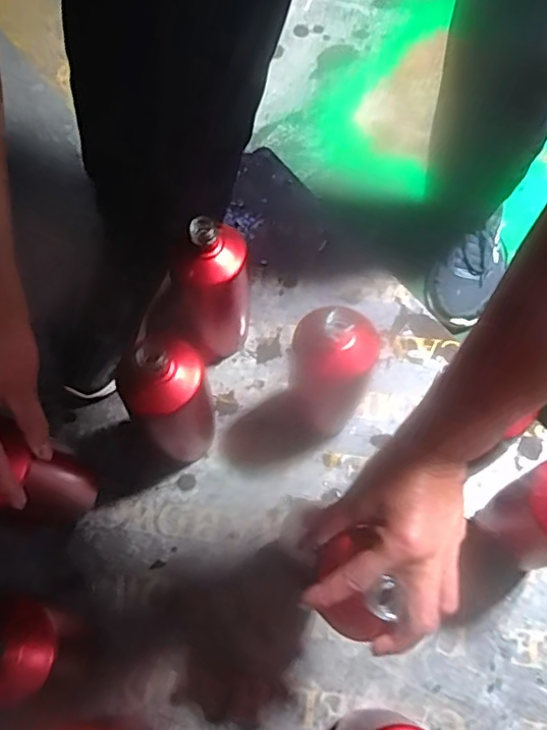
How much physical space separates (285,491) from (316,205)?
1.630 ft

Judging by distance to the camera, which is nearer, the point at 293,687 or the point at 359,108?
the point at 293,687

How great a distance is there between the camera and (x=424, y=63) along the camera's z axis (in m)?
1.067

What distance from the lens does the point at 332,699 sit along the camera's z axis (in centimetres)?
56.5

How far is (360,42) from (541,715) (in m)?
1.105

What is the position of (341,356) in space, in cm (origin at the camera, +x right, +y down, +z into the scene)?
(6.2, -0.6, 53.3)

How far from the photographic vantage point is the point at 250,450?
26.35 inches

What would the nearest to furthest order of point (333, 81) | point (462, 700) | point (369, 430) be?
point (462, 700) → point (369, 430) → point (333, 81)

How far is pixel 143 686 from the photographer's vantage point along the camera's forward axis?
22.39 inches

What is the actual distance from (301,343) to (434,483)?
19.8 cm

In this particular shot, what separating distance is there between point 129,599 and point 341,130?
31.53 inches

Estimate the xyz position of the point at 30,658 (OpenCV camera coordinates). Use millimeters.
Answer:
(-176, 213, 419)

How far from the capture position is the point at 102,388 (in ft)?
2.249

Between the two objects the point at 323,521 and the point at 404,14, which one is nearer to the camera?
the point at 323,521

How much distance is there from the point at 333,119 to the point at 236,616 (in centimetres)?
81.1

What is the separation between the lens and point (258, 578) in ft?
2.019

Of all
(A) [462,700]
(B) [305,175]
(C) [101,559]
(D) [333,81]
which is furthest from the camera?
(D) [333,81]

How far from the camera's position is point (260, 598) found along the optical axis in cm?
60.8

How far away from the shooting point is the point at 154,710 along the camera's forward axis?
0.557 meters

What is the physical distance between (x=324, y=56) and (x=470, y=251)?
0.523 metres

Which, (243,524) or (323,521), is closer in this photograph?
(323,521)

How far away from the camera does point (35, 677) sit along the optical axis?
16.54 inches

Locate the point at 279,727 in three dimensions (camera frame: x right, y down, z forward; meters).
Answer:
(0.006, 0.346, 0.552)
